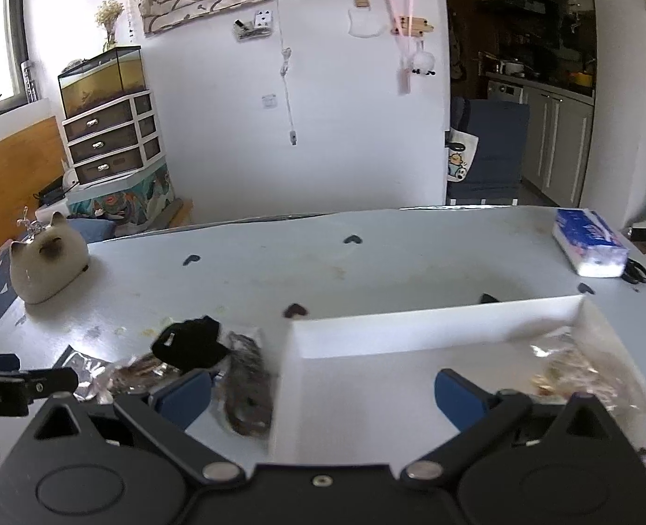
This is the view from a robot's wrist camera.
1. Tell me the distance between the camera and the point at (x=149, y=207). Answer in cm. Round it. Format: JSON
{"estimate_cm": 120}
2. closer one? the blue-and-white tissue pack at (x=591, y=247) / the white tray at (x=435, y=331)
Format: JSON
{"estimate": "white tray"}
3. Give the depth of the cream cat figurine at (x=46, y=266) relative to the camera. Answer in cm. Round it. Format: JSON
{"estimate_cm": 47}
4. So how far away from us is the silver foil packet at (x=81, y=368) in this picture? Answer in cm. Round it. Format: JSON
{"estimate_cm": 34}
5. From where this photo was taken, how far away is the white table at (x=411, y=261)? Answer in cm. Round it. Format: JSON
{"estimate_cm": 47}
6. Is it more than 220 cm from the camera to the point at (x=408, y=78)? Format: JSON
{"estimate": false}
